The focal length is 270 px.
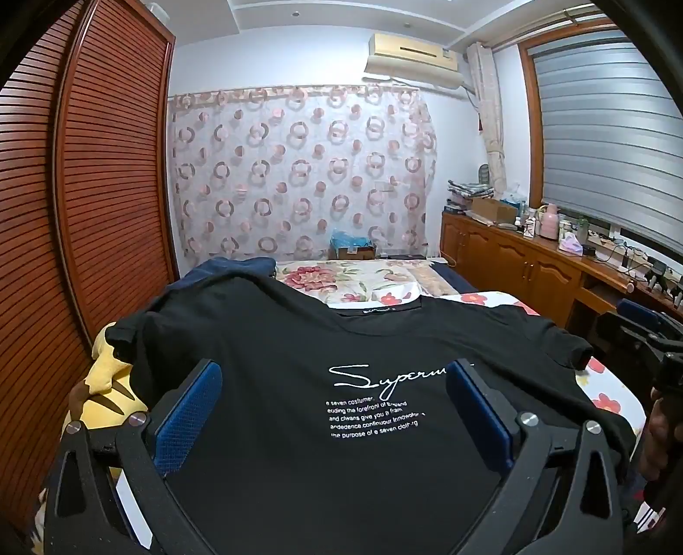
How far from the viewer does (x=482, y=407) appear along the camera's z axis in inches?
2.94

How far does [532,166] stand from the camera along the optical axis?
5.078 feet

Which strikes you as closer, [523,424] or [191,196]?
[523,424]

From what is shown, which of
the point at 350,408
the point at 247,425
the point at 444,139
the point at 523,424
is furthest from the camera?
the point at 444,139

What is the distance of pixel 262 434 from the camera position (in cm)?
20.9

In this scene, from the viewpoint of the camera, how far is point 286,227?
2.147m

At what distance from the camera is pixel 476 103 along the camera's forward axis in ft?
6.277

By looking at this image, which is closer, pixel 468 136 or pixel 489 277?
pixel 489 277

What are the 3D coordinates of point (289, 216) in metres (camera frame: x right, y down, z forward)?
(-0.421, -0.497, 2.122)

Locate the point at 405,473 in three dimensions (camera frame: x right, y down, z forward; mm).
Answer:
(58, 170, 186)

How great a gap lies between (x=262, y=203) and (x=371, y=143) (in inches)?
39.86

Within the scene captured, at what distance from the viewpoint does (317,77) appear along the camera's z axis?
5.715 feet

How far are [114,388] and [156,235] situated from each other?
3.075ft

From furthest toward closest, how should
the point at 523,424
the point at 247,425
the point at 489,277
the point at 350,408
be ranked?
the point at 489,277 > the point at 350,408 > the point at 247,425 > the point at 523,424

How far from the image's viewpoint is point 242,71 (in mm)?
1625

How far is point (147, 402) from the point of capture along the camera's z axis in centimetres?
22.4

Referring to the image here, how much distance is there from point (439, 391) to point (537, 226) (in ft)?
5.686

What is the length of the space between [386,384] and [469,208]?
6.740 feet

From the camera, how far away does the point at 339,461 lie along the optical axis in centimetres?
19.7

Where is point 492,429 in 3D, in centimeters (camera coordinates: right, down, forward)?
(4.8, 4.7, 6.5)

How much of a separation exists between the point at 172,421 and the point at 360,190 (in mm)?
2210

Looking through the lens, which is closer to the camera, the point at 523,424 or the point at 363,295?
the point at 523,424

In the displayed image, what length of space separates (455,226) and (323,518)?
229.0 centimetres
